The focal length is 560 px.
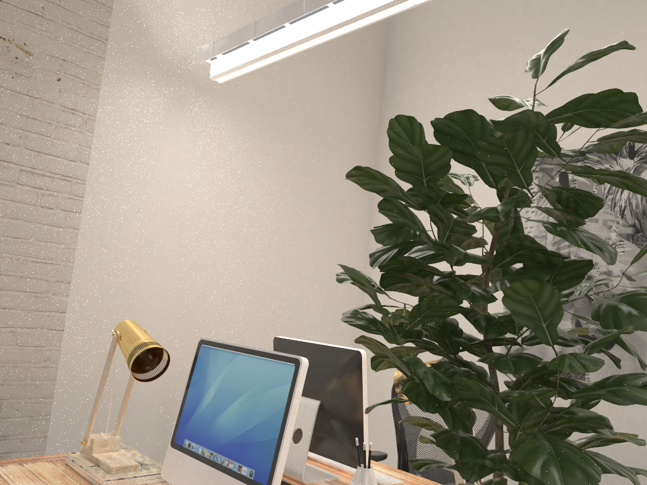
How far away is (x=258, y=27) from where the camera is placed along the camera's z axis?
7.59 feet

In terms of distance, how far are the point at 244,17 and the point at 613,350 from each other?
2634mm

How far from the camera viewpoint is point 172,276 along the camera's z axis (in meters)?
2.89

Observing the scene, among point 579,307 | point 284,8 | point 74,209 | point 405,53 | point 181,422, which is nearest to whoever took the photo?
point 181,422

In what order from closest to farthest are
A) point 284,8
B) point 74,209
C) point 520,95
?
point 284,8 < point 74,209 < point 520,95

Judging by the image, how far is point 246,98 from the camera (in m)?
3.22

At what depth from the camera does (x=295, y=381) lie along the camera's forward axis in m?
1.37

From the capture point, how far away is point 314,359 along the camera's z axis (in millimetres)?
2073

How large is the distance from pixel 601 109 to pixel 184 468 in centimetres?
137

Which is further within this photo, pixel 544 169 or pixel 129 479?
pixel 544 169

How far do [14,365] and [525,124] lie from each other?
2.37 metres

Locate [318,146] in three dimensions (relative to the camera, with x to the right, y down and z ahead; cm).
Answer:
(-3, -68, 361)

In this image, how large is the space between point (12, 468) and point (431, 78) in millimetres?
3204

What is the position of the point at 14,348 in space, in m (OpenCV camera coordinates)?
(-1.31, 0.41, 2.38)

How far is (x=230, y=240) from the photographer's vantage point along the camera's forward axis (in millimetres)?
3140

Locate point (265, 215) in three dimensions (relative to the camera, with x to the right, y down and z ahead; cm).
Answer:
(-35, -21, 331)

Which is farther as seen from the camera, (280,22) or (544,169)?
(544,169)

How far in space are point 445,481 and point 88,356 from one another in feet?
5.76

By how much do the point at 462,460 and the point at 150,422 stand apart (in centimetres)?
244

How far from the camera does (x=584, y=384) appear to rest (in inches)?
30.0

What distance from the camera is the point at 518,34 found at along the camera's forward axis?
334 cm

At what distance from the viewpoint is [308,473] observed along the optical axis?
2.05 meters

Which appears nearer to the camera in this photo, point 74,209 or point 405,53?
point 74,209
